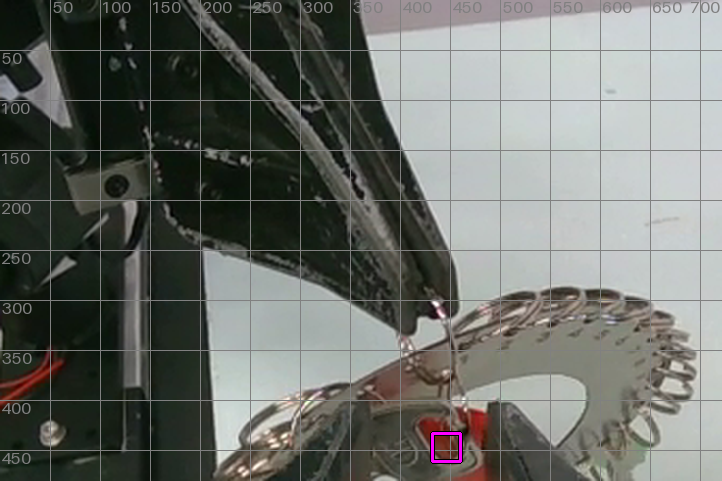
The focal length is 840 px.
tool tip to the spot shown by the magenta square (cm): 3
